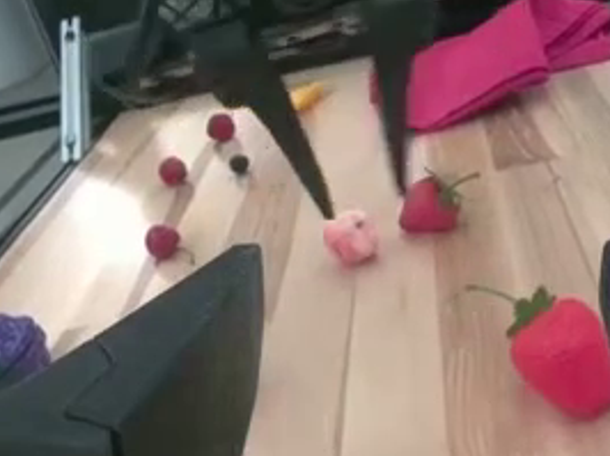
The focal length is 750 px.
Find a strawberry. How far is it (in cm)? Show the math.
Position in the image: (434, 198)
Edge pixels: (403, 200), (460, 205)
Apparent size = sqrt((460 - 403)^2 + (205 - 200)^2) = 57 px
Physical size: about 3.3 cm
Depth = focal length * physical size / apparent size = 750 * 3.3 / 57 = 43.4 cm
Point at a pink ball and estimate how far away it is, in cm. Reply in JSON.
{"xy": [352, 239], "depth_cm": 41.4}
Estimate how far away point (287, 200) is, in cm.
51.4
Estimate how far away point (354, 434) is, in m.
0.313
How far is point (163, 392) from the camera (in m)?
0.067
